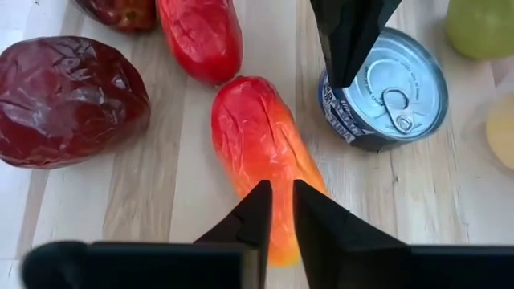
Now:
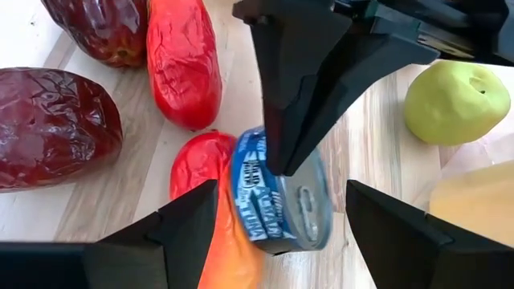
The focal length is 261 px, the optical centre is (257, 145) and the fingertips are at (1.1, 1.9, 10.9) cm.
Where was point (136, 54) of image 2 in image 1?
[145, 14]
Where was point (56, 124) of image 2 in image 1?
[83, 90]
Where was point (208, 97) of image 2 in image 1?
[230, 44]
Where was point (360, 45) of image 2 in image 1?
out of view
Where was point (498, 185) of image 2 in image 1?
out of view
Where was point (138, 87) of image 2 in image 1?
[154, 52]
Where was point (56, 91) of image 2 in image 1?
[75, 56]
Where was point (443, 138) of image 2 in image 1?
[498, 48]
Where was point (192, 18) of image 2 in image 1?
out of view
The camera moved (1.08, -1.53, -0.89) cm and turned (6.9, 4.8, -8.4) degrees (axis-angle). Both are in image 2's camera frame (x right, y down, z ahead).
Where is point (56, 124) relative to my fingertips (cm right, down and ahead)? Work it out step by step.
Match in image 1: (83, 90)
Lens distortion: small
With the camera's turn undone = (83, 90) rotated by (-6.9, -4.8, 8.4) degrees = (63, 93)
Parallax in y = 93 - 124 = -31 px
Pixels from centre = 93 - 145 = -52 px
Depth = (focal length * move down - pixels from centre * move ahead) / parallax = (261 * (-1.53) - (-52) * (-0.89)) / (-31) = (-399.33 - 46.28) / (-31) = -445.61 / (-31) = 14.4 cm
Right of the camera = (x - centre x) * depth / focal length = (56 - 257) * 14.4 / 261 = -11.1 cm
Down from the camera = (y - centre y) * depth / focal length = (124 - 145) * 14.4 / 261 = -1.2 cm
From the fingertips = (right, down, depth) - fingertips = (-11.1, -1.2, 14.4) - (1.1, 1.9, 10.9) = (-12.2, -3.1, 3.5) cm
Between the fingers? no
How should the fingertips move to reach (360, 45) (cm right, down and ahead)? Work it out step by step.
Match in image 1: out of view, so can't triangulate
Estimated depth ~ 9.8 cm
Right of the camera = (x - centre x) * depth / focal length = (360 - 257) * 9.8 / 261 = 3.9 cm
Down from the camera = (y - centre y) * depth / focal length = (45 - 145) * 9.8 / 261 = -3.8 cm
From the fingertips = (right, down, depth) - fingertips = (3.9, -3.8, 9.8) - (1.1, 1.9, 10.9) = (2.8, -5.7, -1.1) cm
Between the fingers? no
